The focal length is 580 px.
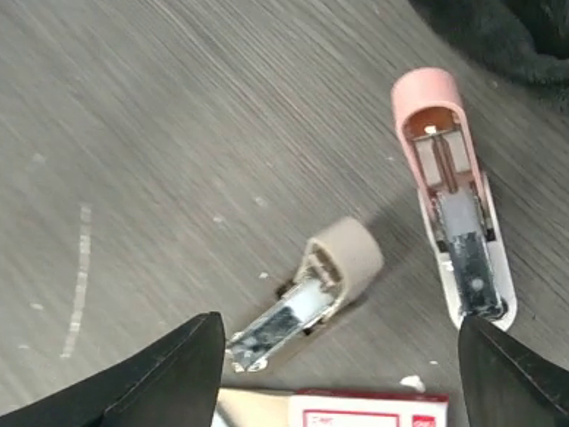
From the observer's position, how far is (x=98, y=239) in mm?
298

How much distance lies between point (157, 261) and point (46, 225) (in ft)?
0.221

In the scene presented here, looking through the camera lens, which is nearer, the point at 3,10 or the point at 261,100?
the point at 261,100

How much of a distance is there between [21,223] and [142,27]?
120 millimetres

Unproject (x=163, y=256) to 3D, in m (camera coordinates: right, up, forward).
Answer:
(-0.058, -0.021, 0.285)

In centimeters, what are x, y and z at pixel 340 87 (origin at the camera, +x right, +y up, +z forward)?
(2.5, 5.6, 25.8)

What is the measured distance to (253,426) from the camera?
0.860 ft

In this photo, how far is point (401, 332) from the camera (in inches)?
9.53

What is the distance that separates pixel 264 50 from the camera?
0.891 feet

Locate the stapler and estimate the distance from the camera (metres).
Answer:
(458, 217), 0.217 metres

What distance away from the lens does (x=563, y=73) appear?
0.161 metres

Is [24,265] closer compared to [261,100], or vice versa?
[261,100]

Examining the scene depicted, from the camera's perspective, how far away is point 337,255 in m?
0.182

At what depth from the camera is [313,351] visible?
0.256 m

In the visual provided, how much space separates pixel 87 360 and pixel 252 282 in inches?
3.93

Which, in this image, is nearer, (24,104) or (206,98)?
(206,98)

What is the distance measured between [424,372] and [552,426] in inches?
6.50

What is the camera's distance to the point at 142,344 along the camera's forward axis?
0.941 feet
